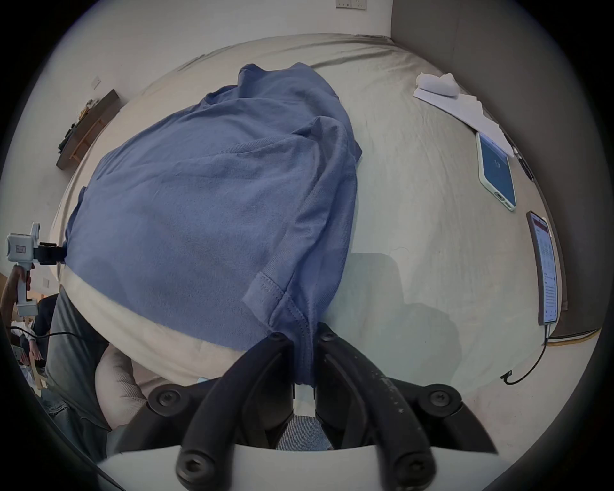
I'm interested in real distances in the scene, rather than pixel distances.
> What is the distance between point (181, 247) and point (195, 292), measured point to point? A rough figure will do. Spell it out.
four centimetres
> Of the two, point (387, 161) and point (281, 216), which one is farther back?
point (387, 161)
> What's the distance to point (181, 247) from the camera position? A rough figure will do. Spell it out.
fourteen centimetres
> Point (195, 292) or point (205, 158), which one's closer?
point (195, 292)
